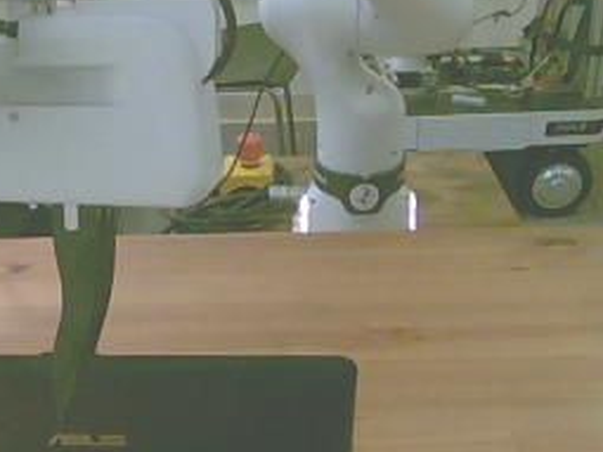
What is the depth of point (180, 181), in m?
0.35
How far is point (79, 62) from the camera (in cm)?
35.3
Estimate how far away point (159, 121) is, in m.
0.35
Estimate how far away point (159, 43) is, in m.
0.34
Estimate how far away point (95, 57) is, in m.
0.35
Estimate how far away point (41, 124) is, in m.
0.36
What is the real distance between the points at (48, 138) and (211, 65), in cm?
7.0
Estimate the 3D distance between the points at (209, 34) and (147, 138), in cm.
4.5
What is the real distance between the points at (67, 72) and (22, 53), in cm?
1.9
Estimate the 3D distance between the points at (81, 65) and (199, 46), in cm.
4.6
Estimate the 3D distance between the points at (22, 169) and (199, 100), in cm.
7.8
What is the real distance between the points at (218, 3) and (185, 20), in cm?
1.4
